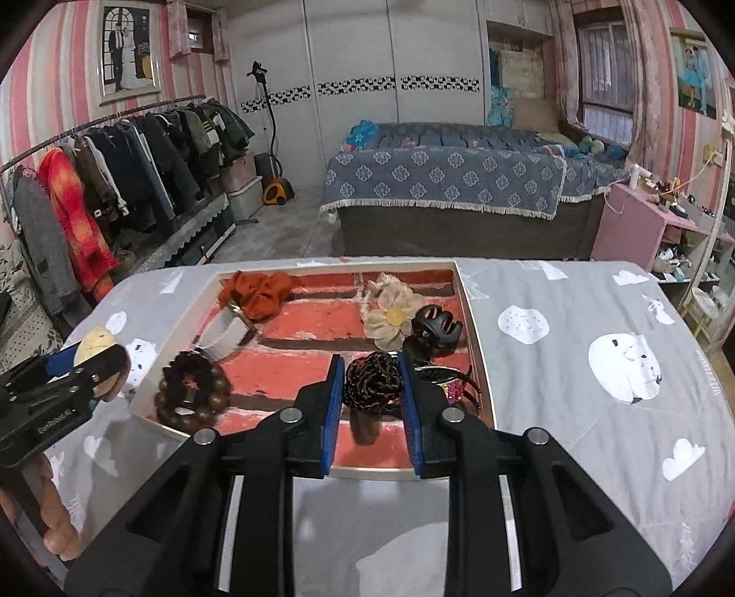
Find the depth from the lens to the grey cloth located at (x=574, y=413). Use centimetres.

Roughly 18.0 centimetres.

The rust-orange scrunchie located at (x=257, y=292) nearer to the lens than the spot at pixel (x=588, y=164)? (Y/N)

Y.

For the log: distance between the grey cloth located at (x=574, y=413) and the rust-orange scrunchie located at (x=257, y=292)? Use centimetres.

Roughly 36.2 centimetres.

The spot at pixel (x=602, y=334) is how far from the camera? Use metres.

Roughly 0.236 metres.

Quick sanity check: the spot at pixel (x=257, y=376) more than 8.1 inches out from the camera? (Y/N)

Y.

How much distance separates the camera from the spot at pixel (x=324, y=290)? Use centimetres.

Roughly 36.2 centimetres.

